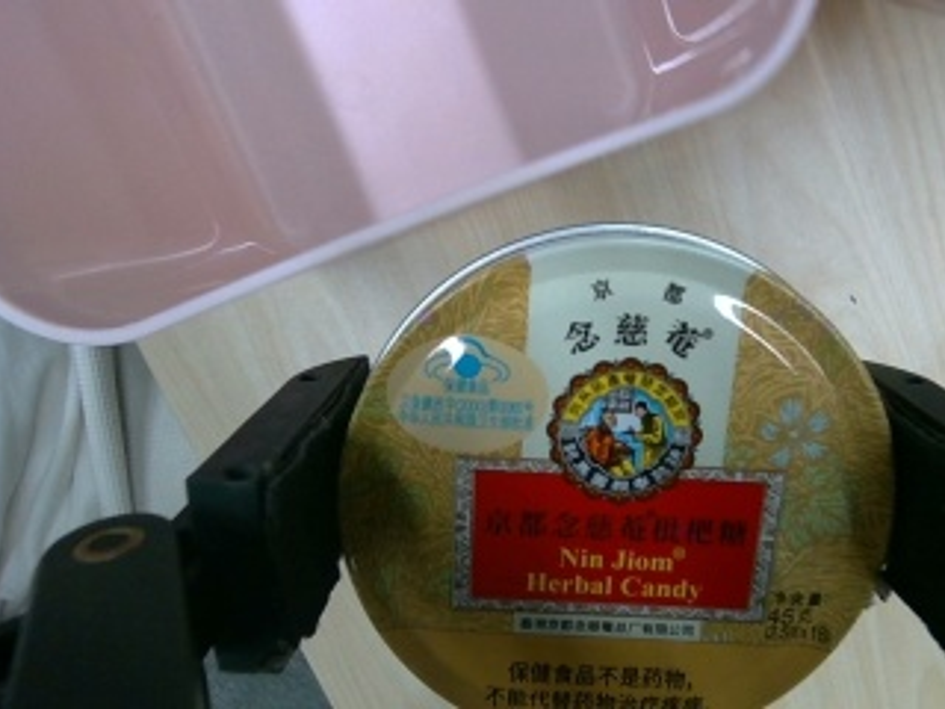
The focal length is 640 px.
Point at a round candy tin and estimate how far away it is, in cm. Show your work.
Position in the image: (615, 485)
Opposite edges: (347, 462), (890, 469)
Span in pixels = √((890 - 347)² + (469 - 462)²) = 543 px
Physical span ≈ 6.0 cm
Depth = focal length · physical span / span in pixels = 640 · 6.0 / 543 = 7.1 cm
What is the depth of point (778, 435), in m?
0.069
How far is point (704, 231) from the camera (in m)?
0.238
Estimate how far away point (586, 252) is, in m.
0.065
